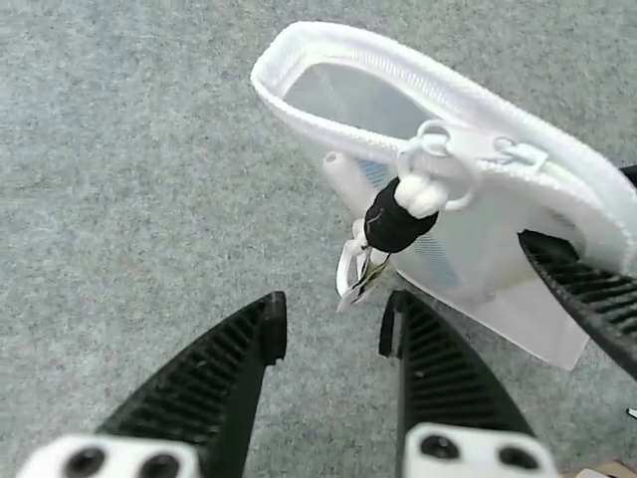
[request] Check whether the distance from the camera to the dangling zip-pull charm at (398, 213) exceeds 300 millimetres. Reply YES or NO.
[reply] NO.
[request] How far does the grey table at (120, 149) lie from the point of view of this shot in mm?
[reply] 320 millimetres.
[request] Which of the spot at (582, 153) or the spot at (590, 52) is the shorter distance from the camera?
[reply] The spot at (582, 153).
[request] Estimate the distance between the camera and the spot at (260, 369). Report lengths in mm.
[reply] 116 millimetres.
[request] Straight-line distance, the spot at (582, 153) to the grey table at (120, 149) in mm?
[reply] 290 millimetres.
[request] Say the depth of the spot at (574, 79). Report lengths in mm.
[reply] 383 millimetres.
